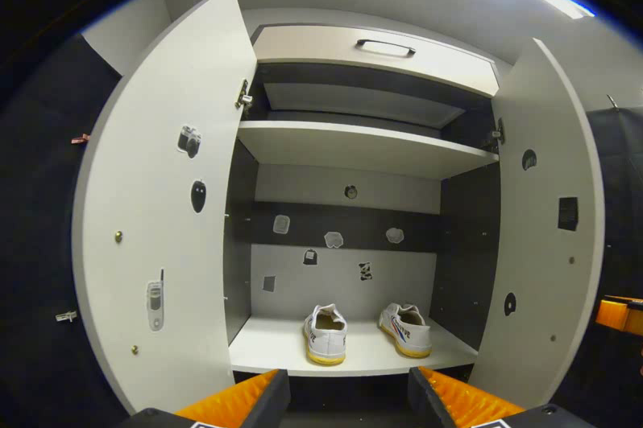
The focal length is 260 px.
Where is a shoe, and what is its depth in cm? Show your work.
Pixel: (325, 346)
Opposite edges: (304, 334), (346, 334)
Size in the image = 346 − 304 = 42 px
Physical size ≈ 7.3 cm
Distance = focal length × physical size / size in the image = 260 × 7.3 / 42 = 45.2 cm
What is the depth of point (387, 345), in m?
0.508
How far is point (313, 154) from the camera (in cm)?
52.5
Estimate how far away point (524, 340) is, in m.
0.312
